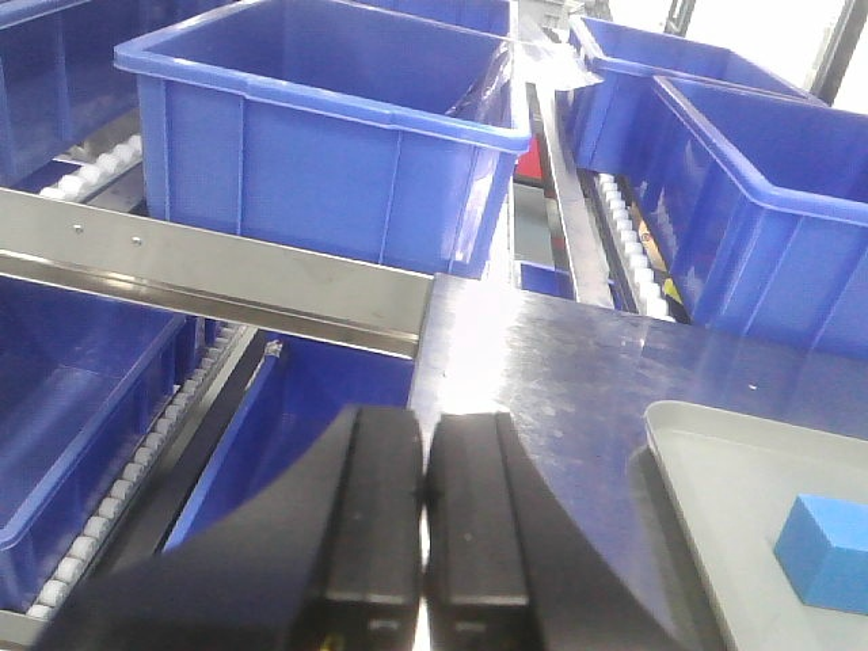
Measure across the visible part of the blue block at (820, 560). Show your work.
True size ≈ 4.8 cm
Opposite edges: (820, 497), (820, 606)
Size in pixels = 606 − 497 = 109 px
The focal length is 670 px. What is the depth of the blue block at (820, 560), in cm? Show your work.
Distance = focal length × true size ÷ size in pixels = 670 × 4.8 ÷ 109 = 29.5 cm
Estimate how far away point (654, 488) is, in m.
0.37
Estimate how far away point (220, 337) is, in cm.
138.1
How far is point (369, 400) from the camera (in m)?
1.19
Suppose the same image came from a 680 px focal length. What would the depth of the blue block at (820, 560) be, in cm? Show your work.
Distance = focal length × true size ÷ size in pixels = 680 × 4.8 ÷ 109 = 29.9 cm
